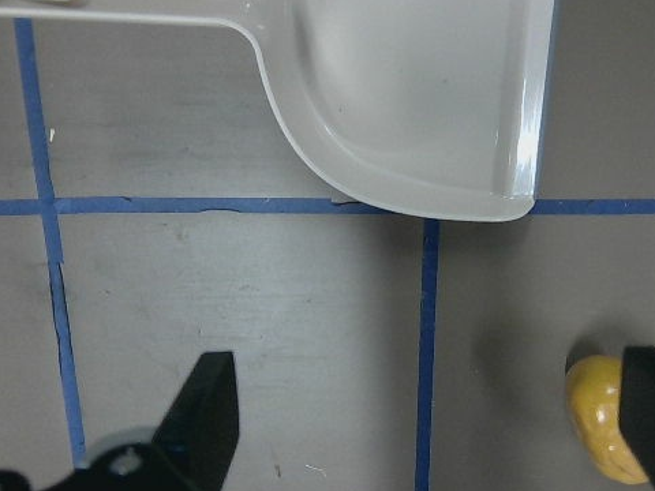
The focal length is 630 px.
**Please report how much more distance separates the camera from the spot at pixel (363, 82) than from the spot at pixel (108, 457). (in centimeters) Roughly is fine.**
27 cm

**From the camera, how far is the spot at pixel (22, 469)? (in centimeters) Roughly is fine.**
44 cm

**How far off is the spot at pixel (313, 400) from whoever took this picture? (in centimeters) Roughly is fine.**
42 cm

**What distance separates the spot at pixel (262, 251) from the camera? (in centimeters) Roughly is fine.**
40 cm

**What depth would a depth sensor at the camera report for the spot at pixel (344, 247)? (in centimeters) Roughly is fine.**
40 cm

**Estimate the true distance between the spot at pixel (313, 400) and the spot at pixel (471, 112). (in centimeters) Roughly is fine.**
21 cm

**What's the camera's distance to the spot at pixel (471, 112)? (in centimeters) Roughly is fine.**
37 cm

